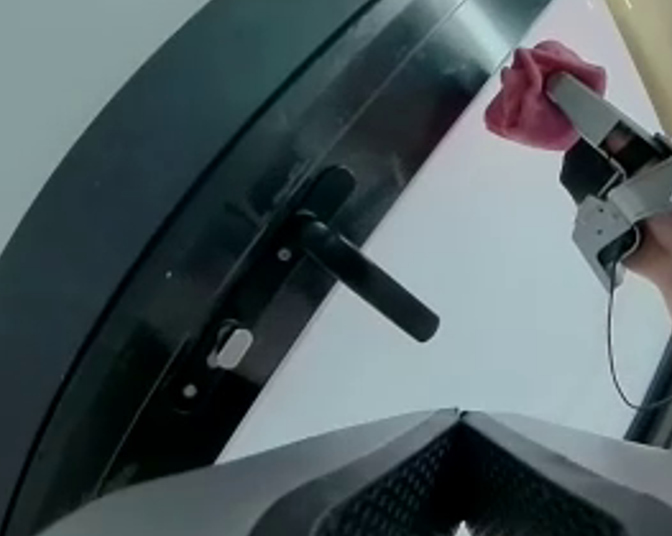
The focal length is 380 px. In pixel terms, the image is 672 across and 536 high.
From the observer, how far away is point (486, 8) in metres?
0.258

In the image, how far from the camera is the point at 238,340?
25.4 cm

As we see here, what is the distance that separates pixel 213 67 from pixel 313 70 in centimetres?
5.7

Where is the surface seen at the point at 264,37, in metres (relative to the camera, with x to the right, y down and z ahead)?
(-0.047, -0.127, 0.202)

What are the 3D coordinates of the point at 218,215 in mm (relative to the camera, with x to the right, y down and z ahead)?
(-67, -28, 228)

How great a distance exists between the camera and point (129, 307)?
222mm

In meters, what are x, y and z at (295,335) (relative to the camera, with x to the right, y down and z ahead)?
(-0.030, 0.049, 0.293)

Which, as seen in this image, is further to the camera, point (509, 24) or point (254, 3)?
point (509, 24)

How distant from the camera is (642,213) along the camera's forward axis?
19.9 cm

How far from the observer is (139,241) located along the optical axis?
0.208m

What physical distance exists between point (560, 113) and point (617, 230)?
106 millimetres

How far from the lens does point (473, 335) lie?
0.384 meters

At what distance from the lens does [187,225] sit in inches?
8.73

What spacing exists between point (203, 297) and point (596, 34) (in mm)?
544

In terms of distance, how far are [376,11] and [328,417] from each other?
0.314 m

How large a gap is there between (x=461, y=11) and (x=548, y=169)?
21.7 centimetres

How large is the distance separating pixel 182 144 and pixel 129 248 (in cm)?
6.0

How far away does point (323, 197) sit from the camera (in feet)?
0.869

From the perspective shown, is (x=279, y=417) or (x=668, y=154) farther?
(x=279, y=417)

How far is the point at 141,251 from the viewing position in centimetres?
21.2
